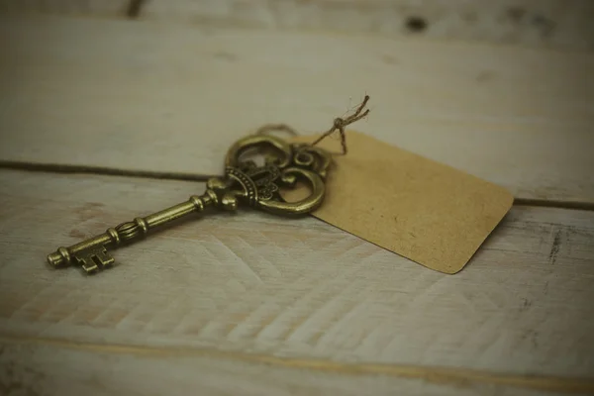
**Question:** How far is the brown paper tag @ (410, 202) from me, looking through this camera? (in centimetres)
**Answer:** About 23.5 cm from the camera.

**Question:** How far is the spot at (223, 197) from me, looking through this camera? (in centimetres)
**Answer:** About 22.9 cm from the camera.

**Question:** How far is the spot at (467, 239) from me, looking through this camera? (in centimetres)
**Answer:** About 22.6 cm from the camera.

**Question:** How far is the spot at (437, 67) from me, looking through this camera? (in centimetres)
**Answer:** About 28.8 cm from the camera.

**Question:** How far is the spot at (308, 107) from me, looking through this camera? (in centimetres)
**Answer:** About 27.0 cm from the camera.

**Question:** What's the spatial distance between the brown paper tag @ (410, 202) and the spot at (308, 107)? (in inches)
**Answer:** That's roughly 2.0 in.

